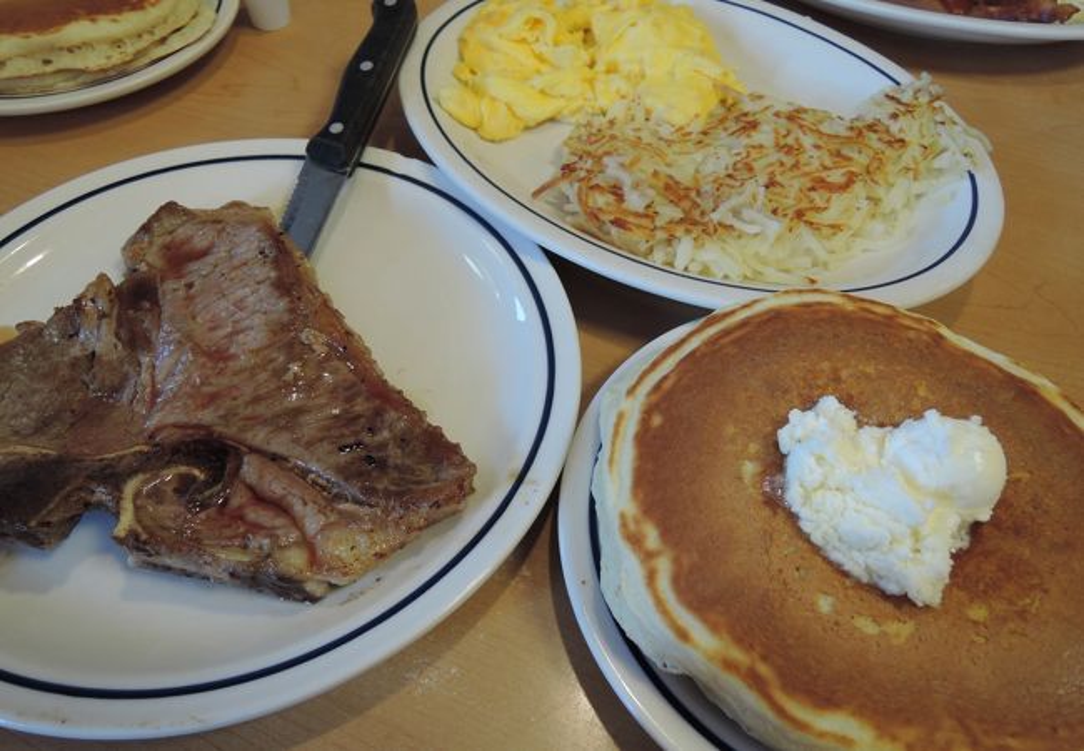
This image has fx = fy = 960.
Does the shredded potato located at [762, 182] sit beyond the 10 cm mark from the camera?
Yes.
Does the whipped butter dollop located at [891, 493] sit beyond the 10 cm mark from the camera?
Yes.
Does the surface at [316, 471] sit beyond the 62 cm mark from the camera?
No.
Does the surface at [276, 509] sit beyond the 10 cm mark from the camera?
Yes.
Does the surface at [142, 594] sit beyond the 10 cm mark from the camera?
Yes.
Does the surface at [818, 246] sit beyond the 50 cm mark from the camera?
No.
